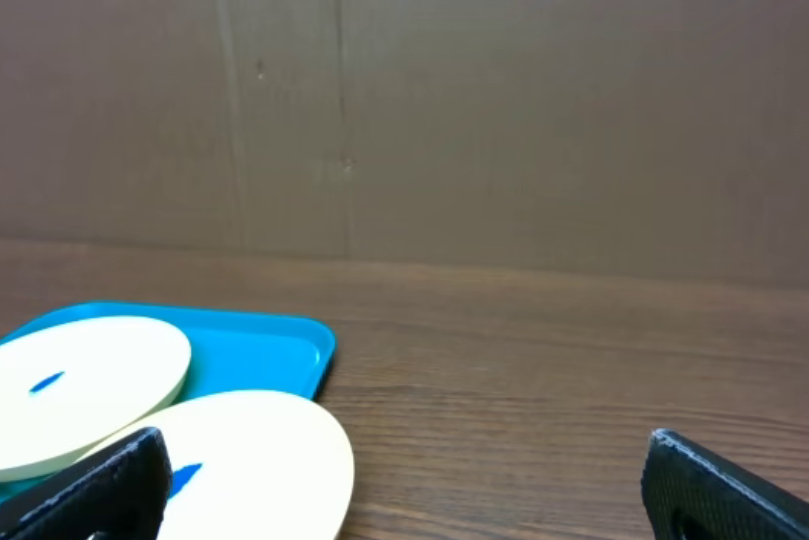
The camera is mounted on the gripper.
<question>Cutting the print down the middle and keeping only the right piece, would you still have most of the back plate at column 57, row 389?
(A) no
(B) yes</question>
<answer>A</answer>
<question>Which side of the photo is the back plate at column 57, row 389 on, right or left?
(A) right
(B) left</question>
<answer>B</answer>
